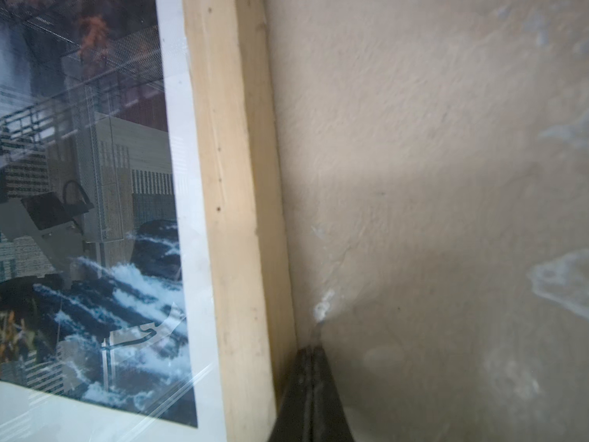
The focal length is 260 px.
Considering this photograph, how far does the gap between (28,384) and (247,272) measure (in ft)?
0.525

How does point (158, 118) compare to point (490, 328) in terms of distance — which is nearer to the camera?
point (490, 328)

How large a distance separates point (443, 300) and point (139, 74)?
0.478ft

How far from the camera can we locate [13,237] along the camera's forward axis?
0.154 m

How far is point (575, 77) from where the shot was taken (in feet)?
0.217

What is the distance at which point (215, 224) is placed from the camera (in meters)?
0.092

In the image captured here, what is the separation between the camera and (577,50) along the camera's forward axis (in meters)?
0.066

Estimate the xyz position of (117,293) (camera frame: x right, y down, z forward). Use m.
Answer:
(-0.081, 0.031, 0.127)

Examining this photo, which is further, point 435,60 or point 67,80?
point 67,80

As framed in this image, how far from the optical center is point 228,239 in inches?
3.54

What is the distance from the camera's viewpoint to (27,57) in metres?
0.142

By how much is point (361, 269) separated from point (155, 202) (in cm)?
9.0

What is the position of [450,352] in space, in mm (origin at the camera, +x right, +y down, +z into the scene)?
(50, 39, 81)

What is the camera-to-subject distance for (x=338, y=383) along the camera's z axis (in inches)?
3.79

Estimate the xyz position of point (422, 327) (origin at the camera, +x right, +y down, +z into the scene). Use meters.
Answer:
(0.042, 0.033, 0.084)

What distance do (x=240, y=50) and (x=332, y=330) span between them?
0.314 ft

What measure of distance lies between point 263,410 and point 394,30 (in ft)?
0.405

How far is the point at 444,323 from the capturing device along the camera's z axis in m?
0.082

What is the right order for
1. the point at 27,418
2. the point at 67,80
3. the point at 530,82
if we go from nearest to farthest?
the point at 530,82 → the point at 67,80 → the point at 27,418

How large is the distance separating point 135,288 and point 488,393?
0.460 ft

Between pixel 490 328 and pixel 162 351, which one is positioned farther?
pixel 162 351

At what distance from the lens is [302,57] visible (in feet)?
0.310

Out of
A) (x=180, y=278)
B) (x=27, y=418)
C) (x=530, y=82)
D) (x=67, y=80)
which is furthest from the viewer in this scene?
(x=27, y=418)
